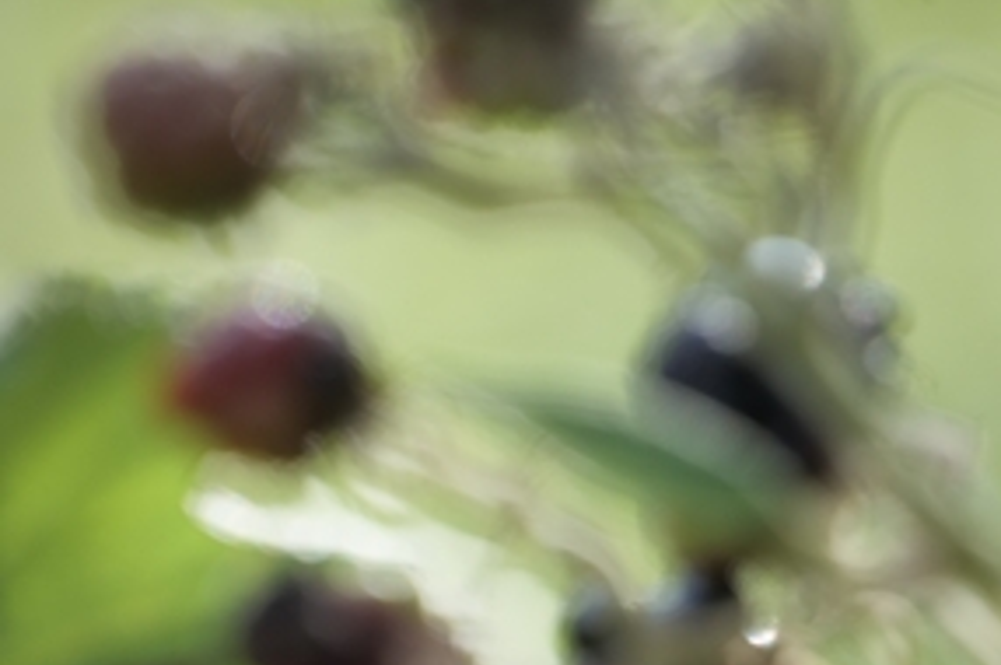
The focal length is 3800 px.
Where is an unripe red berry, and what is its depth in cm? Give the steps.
Pixel: (194, 127)
Edges: (92, 148), (302, 106)
Span in the image = √((302 - 92)² + (148 - 106)²) = 214 px
Physical span ≈ 1.9 cm
Depth = focal length × physical span / span in the image = 3800 × 1.9 / 214 = 33.7 cm
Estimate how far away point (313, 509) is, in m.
0.34
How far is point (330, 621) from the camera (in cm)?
31.1
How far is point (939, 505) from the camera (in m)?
0.29
